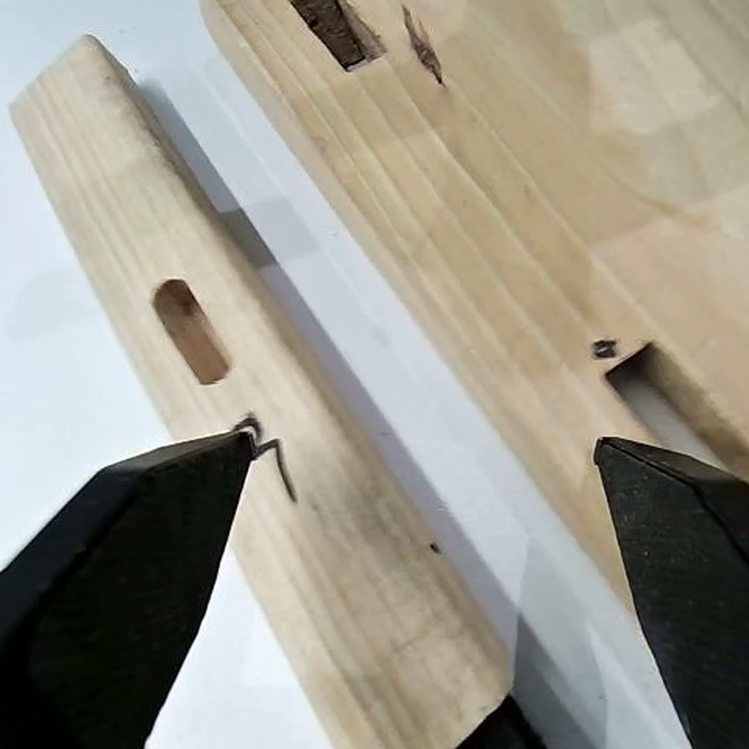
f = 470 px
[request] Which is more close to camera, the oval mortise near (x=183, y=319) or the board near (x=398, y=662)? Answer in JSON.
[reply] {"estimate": "board"}
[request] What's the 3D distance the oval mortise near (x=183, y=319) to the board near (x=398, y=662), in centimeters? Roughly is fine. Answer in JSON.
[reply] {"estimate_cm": 10}
